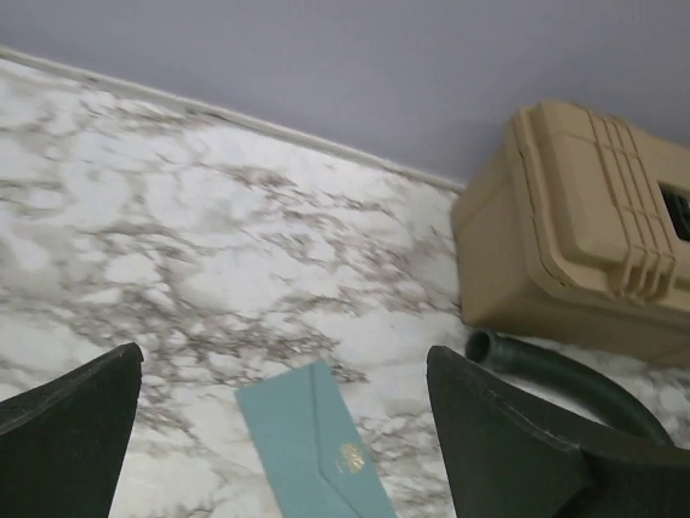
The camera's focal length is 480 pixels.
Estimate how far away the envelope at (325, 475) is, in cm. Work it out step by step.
Real span: about 10.8 cm
Edges: (277, 498), (368, 455)
Apparent span = sqrt((368 - 277)^2 + (498 - 455)^2) = 101 px
Depth = focal length * real span / apparent span = 480 * 10.8 / 101 = 51.3 cm
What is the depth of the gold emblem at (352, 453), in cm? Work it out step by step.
Real span: about 3.1 cm
Edges: (348, 442), (358, 471)
Apparent span = sqrt((358 - 348)^2 + (471 - 442)^2) = 31 px
Depth = focal length * real span / apparent span = 480 * 3.1 / 31 = 48.0 cm
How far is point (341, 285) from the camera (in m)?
0.596
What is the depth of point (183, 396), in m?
0.482
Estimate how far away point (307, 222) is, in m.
0.623
